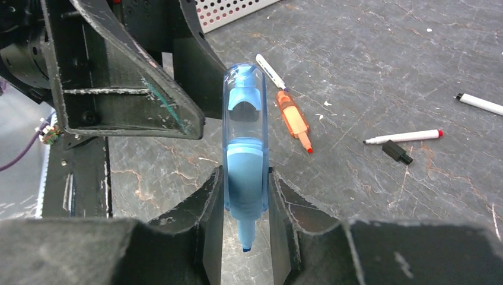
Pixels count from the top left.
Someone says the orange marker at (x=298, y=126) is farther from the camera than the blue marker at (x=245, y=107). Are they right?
yes
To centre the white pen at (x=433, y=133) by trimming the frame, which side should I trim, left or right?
left
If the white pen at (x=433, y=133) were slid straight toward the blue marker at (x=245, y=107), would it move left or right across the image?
left
